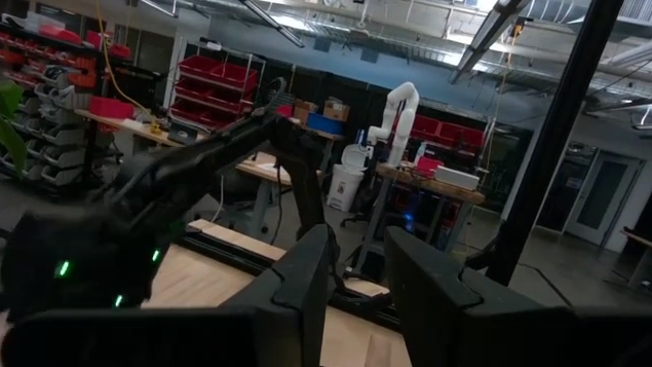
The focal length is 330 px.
Input: From where the camera stands, is the spot at (x=344, y=103) or the spot at (x=22, y=63) closer?
Output: The spot at (x=22, y=63)
Input: Need depth of the spot at (x=539, y=146) from the camera. Use m.
Output: Roughly 0.60 m
Input: From where this photo was taken, how far away is the spot at (x=147, y=45)? Use m.
Output: Roughly 4.62 m
Input: Using depth, how far is the spot at (x=22, y=63) from the spot at (x=147, y=45)? Use m.
Output: Roughly 2.23 m
Input: Please tell me whether the spot at (x=460, y=154) or the spot at (x=404, y=279) is farther from the camera.
Output: The spot at (x=460, y=154)
Input: Is the spot at (x=266, y=189) out past 1.3 m from the camera?
Output: Yep
Input: How distant is the spot at (x=266, y=189) from the spot at (x=404, y=279)? Use m.
Output: Roughly 2.48 m
Input: Please give distance of the spot at (x=539, y=146) from the spot at (x=460, y=154). Use m.
Output: Roughly 3.19 m
